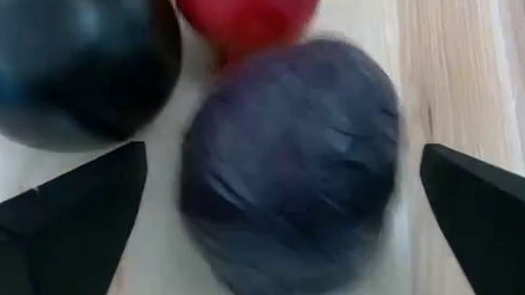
Query: If you covered the half of the photo that doesn't show the near-black fruit @ (59, 38), which half would stay visible, right or left?
Result: Left
Query: Would pulling the near-black fruit @ (59, 38) to the left bring it closer to the centre of the photo?
Result: No
